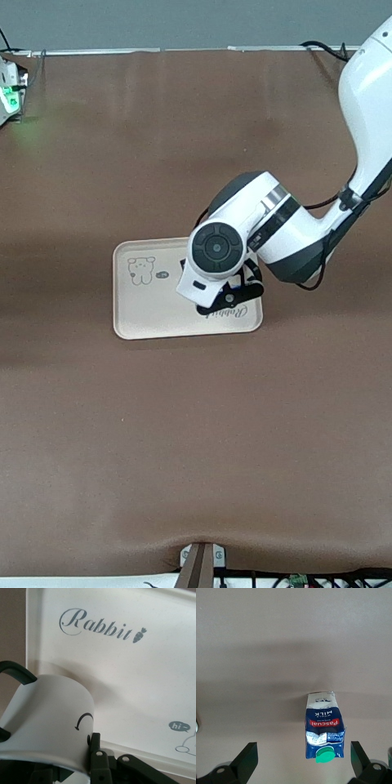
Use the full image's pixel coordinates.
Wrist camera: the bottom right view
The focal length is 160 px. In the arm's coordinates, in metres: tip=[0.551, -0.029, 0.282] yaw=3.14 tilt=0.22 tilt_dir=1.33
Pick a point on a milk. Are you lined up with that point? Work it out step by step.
Milk: at (324, 727)
Going straight down, the gripper lands at: (315, 674)
Offset right in the image ≈ 0.023 m
Offset up in the image ≈ -0.048 m
Image right, in the arm's axes = (cos(yaw), sin(yaw)) = (cos(3.14), sin(3.14)) = (-1.000, 0.002)
Image up, in the arm's axes = (-sin(yaw), cos(yaw)) = (-0.002, -1.000)
Move = offset right × image right + offset up × image up = 0.023 × (-1.000, 0.002) + (-0.048) × (-0.002, -1.000) = (-0.023, 0.048) m
New position = tip + move = (0.551, -0.029) + (-0.023, 0.048) = (0.528, 0.019) m
Distance to move = √((-0.023)² + 0.048²) = 0.053 m
Lined up (within 0.02 m)? 0.053 ≥ 0.02, so no
